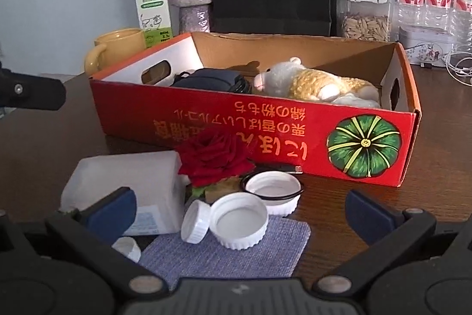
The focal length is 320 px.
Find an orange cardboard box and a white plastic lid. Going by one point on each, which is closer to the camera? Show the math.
Orange cardboard box: pixel (332, 141), depth ≈ 24.7 cm
White plastic lid: pixel (196, 218), depth ≈ 19.5 cm
Compare the depths: 19.5 < 24.7
Closer: white plastic lid
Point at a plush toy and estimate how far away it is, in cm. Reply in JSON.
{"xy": [292, 80], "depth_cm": 31.1}
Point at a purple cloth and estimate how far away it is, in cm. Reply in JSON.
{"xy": [170, 257], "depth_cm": 19.3}
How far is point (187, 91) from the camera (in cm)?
27.7
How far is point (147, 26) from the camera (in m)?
0.687
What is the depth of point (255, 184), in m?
0.243
